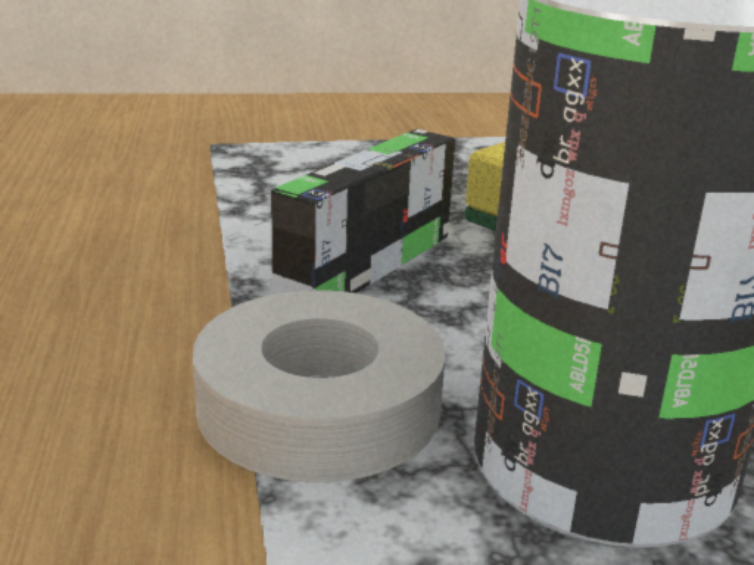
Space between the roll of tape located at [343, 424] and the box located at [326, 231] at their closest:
1.6 cm
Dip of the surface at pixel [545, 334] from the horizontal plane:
90 degrees
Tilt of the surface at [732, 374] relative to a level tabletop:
90 degrees
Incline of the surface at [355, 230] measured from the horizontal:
90 degrees
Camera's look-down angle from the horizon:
26 degrees
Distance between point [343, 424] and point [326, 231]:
8.8 cm
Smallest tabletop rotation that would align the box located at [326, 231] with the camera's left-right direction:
56 degrees
